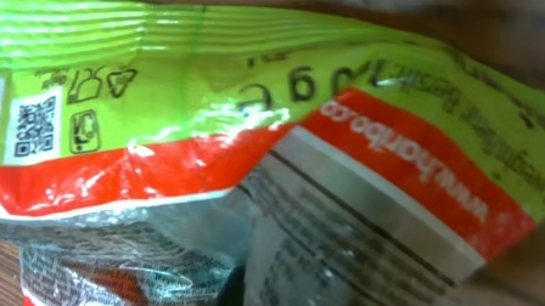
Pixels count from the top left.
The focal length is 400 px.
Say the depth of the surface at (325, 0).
0.079 metres.
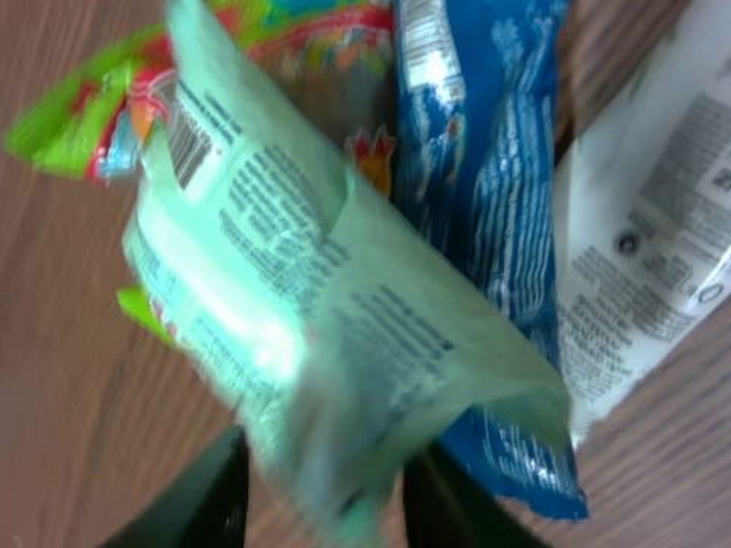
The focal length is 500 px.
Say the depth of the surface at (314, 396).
0.086 metres.
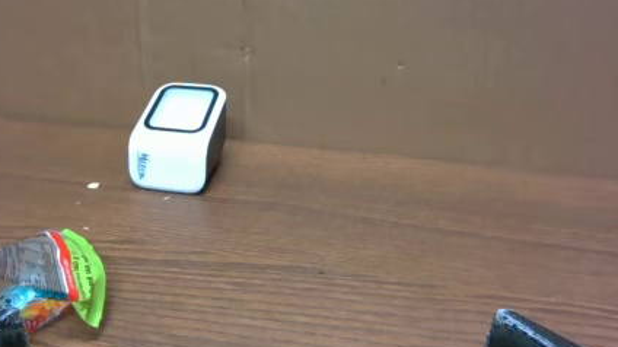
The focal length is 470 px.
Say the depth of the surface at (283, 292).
0.383 metres.
